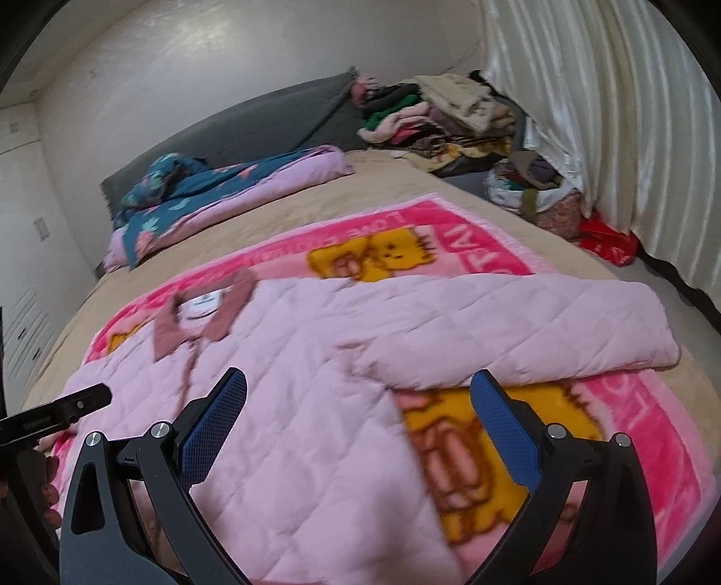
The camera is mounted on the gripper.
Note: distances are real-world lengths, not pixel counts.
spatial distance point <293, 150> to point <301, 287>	159.9 cm
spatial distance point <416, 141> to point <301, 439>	152.9 cm
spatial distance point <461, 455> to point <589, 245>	149.0 cm
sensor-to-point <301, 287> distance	43.2 cm
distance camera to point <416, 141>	133.7 cm
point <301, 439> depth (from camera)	22.4 cm
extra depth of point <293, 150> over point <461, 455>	145.8 cm
